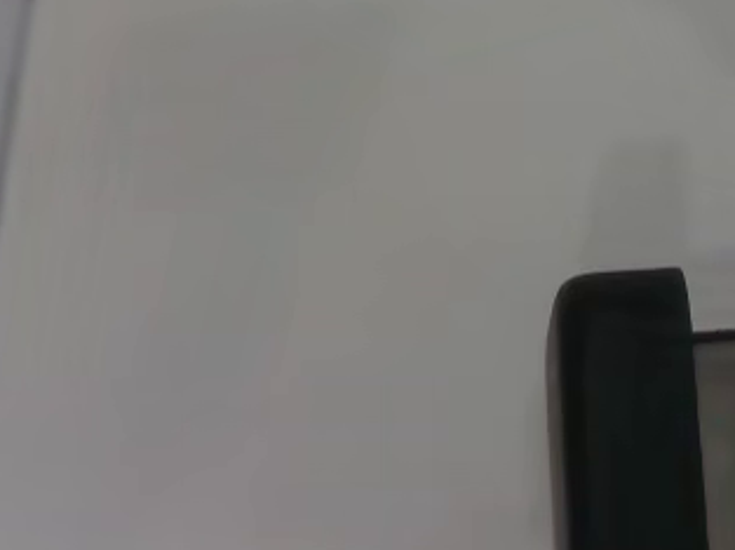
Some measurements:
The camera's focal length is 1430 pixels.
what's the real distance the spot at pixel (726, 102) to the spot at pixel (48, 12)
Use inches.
approx. 8 in
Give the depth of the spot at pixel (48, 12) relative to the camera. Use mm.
approx. 427 mm
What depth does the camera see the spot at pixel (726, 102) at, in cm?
approx. 31 cm
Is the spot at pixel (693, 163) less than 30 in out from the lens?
yes
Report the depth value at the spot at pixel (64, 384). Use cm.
approx. 39 cm
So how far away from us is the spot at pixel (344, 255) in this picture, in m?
approx. 0.35 m
